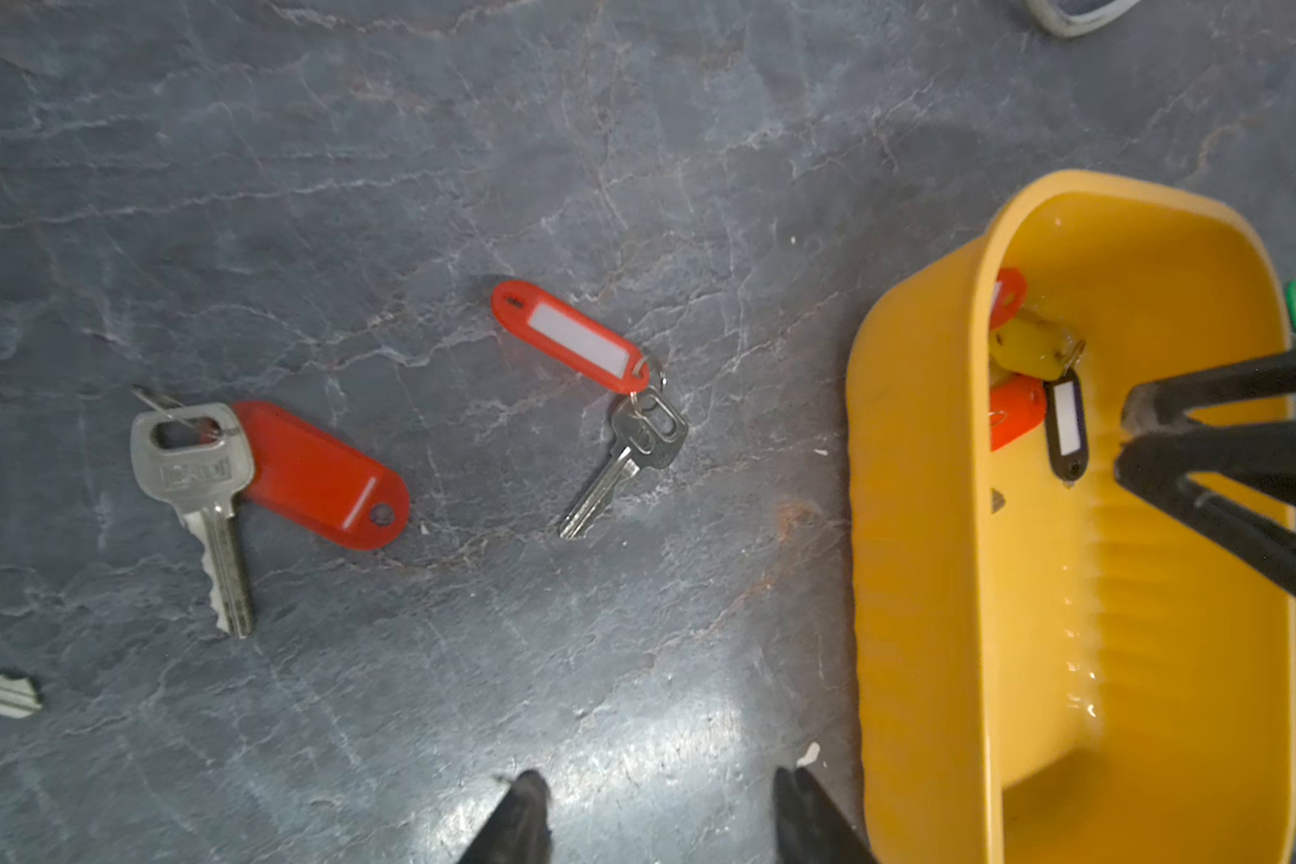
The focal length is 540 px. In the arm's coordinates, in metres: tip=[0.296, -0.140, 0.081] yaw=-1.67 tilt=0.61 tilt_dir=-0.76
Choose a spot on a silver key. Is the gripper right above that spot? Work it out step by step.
Silver key: pixel (197, 476)
Spot straight below the gripper: (562, 662)
Gap right in the image ≈ -0.089 m
Gap up in the image ≈ 0.052 m
Image right, in the arm's axes = (cos(yaw), sin(yaw)) = (cos(-1.67), sin(-1.67)) = (-0.099, -0.995)
Image up, in the arm's axes = (-sin(yaw), cos(yaw)) = (0.995, -0.099)
Move = gap right × image right + gap up × image up = -0.089 × (-0.099, -0.995) + 0.052 × (0.995, -0.099) = (0.061, 0.083) m
Goal = tip + move = (0.296, -0.140) + (0.061, 0.083) = (0.357, -0.057) m
Length of the move = √(0.061² + 0.083²) = 0.103 m
Lined up (within 0.02 m)? 0.103 ≥ 0.02, so no
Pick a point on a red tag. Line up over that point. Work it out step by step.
Red tag: pixel (535, 315)
Spot straight below the gripper: (562, 662)
Gap right in the image ≈ -0.010 m
Gap up in the image ≈ 0.096 m
Image right, in the arm's axes = (cos(yaw), sin(yaw)) = (cos(-1.67), sin(-1.67)) = (-0.099, -0.995)
Image up, in the arm's axes = (-sin(yaw), cos(yaw)) = (0.995, -0.099)
Move = gap right × image right + gap up × image up = -0.010 × (-0.099, -0.995) + 0.096 × (0.995, -0.099) = (0.097, 0.000) m
Goal = tip + move = (0.296, -0.140) + (0.097, 0.000) = (0.393, -0.140) m
Length of the move = √(0.097² + 0.000²) = 0.097 m
Lined up already (within 0.02 m)? 0.097 ≥ 0.02, so no
